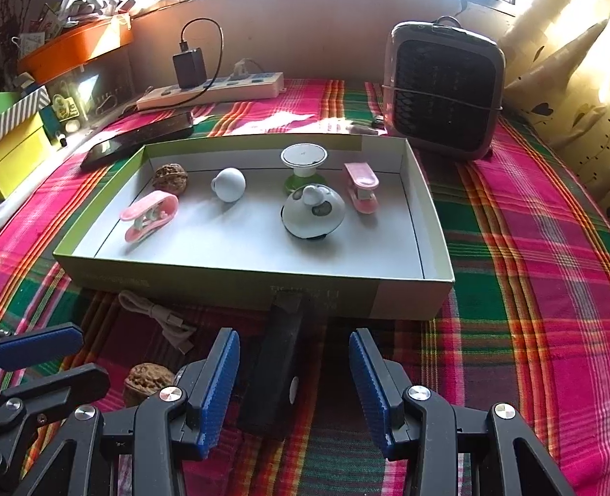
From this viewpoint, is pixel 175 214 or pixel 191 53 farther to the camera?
pixel 191 53

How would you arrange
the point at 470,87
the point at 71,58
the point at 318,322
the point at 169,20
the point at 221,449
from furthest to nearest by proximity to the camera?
the point at 169,20
the point at 71,58
the point at 470,87
the point at 318,322
the point at 221,449

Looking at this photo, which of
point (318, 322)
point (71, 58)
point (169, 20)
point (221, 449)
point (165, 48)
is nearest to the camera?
point (221, 449)

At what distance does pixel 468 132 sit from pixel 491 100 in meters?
0.042

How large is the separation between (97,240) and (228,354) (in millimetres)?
171

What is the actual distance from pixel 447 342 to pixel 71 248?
0.248 m

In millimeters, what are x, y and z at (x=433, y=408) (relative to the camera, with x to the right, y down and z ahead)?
(36, 44, 69)

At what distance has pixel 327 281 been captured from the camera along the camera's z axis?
0.133m

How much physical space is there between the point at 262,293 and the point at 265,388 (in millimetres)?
50

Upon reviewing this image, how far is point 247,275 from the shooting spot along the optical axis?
0.136 metres

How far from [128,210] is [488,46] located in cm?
33.0

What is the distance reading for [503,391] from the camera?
0.394 ft

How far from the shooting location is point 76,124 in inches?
17.62

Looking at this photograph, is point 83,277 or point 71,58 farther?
point 71,58

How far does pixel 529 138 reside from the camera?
1.137 feet

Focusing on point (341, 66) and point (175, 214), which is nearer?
point (175, 214)

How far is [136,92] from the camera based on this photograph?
1.859 feet

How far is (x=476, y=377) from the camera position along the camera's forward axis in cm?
12.8

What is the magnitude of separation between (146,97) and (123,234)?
1.218ft

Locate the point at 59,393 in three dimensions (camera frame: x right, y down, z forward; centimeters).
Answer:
(-9.9, 5.8, 8.0)

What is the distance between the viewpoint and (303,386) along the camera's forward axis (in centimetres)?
13.2

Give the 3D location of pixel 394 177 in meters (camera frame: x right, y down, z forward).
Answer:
(0.077, -0.061, 0.244)

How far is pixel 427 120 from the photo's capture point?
0.252 metres
